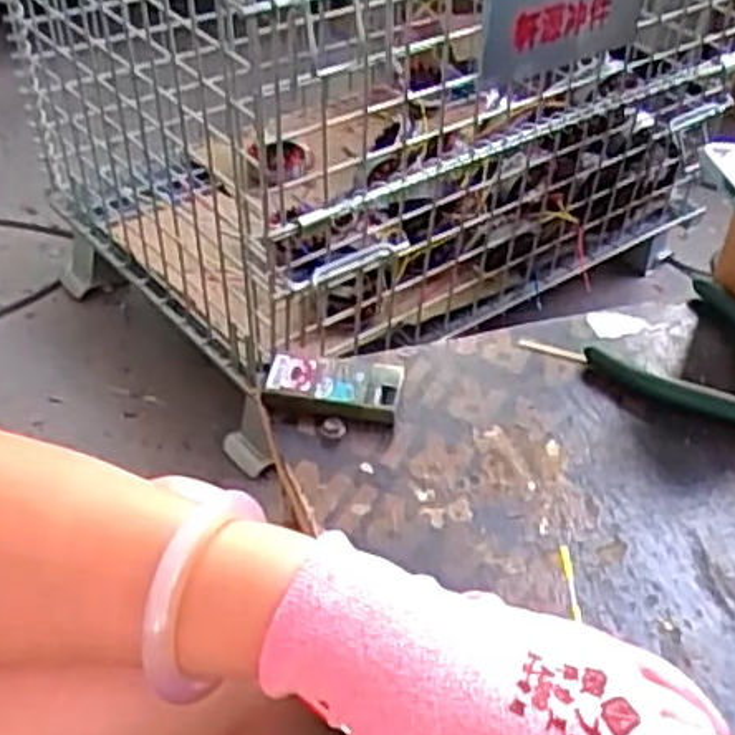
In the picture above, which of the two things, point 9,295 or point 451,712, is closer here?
point 451,712

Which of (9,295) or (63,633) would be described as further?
(9,295)

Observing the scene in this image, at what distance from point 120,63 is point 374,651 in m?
1.077

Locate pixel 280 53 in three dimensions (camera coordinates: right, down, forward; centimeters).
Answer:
(-7.5, -27.8, 89.5)

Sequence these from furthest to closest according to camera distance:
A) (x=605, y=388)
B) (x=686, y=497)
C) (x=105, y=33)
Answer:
1. (x=105, y=33)
2. (x=605, y=388)
3. (x=686, y=497)

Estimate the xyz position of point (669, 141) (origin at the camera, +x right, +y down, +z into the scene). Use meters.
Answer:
(0.422, -0.315, 1.363)

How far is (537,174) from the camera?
49.36 inches

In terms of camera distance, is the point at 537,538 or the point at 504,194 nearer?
the point at 537,538

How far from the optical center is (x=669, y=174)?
1.421 m

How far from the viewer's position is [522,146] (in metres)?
1.186

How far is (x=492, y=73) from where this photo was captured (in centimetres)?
110.6

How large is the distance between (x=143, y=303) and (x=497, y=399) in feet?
3.488

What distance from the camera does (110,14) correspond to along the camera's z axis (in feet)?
3.929

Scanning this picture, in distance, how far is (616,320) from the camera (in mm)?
560

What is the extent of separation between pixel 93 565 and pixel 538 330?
0.311 meters

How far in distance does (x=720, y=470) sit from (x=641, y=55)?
910mm

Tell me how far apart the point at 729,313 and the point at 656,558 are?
0.640 feet

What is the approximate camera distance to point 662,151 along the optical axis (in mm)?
1366

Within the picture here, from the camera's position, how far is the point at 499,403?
1.682ft

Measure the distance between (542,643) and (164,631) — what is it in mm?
118

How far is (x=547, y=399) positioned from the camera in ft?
1.700

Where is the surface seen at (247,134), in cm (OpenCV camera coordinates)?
(-12.1, -23.7, 103.5)

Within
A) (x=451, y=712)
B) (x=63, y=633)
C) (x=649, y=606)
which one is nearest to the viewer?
(x=451, y=712)
